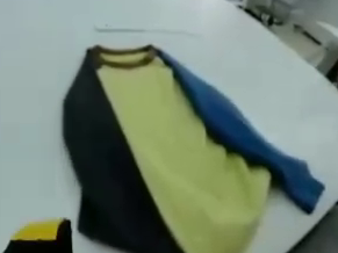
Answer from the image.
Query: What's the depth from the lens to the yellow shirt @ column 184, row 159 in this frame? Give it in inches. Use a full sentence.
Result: The camera is separated from the yellow shirt @ column 184, row 159 by 13.1 in.
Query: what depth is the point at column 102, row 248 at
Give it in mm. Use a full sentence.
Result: The point at column 102, row 248 sits 230 mm from the camera.
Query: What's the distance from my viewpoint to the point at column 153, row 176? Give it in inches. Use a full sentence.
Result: From the lens, the point at column 153, row 176 is about 11.3 in away.
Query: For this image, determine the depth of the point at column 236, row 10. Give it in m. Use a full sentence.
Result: Looking through the camera, the point at column 236, row 10 is about 1.027 m away.
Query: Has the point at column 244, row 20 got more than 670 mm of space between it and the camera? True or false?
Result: True.
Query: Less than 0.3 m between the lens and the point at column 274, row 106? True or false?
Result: False.
